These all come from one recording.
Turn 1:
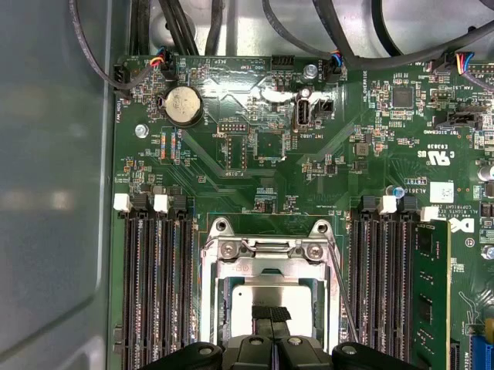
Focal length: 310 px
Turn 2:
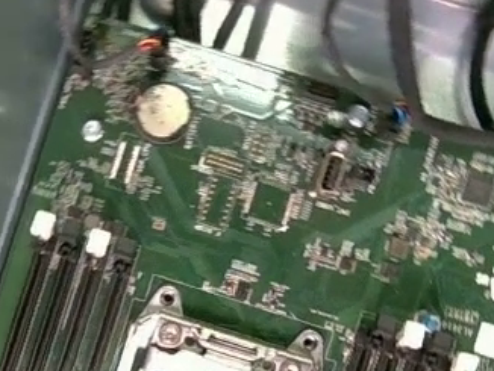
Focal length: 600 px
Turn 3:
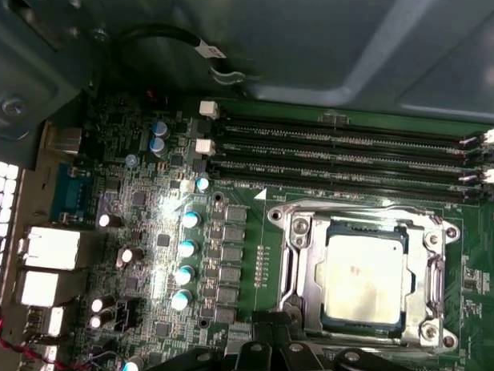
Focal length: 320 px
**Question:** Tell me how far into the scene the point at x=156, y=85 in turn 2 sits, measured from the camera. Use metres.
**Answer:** 0.227 m

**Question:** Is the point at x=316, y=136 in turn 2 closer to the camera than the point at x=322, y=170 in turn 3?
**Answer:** no

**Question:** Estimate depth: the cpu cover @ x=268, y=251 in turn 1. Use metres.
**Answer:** 0.165 m

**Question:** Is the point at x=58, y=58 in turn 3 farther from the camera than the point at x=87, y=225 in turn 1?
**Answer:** no

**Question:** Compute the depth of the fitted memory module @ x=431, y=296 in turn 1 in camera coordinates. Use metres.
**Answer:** 0.146 m

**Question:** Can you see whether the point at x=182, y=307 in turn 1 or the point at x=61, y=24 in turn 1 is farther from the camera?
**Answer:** the point at x=182, y=307 in turn 1

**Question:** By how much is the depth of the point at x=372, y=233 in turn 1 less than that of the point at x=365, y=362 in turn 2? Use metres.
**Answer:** 0.058 m

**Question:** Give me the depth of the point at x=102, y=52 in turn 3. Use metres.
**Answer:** 0.137 m

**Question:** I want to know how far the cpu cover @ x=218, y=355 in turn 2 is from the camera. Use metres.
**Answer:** 0.216 m

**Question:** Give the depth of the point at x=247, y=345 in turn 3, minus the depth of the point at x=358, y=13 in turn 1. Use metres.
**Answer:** -0.081 m

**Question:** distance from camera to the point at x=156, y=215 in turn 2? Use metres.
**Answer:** 0.226 m

